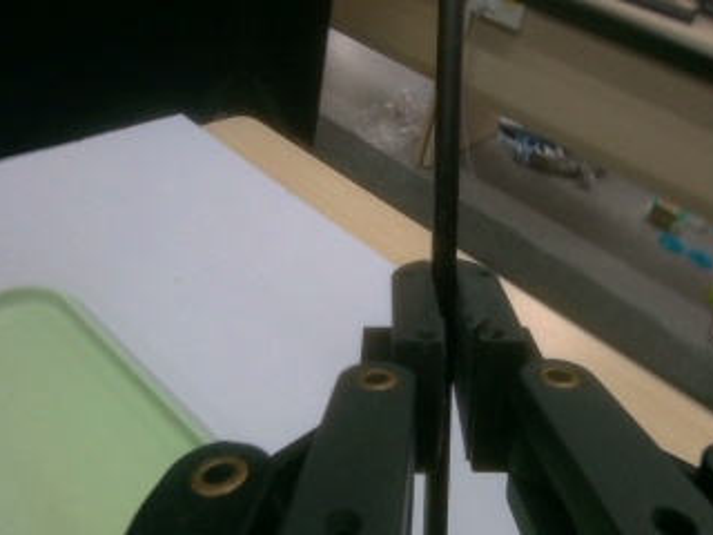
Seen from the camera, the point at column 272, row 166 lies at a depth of 0.603 m.
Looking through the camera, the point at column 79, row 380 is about 0.336 m away.
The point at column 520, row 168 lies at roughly 2.055 m from the camera.
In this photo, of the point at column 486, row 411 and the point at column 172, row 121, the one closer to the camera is the point at column 486, row 411.
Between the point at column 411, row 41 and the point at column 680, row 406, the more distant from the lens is the point at column 411, row 41.
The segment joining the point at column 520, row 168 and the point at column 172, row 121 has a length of 1.745 m.
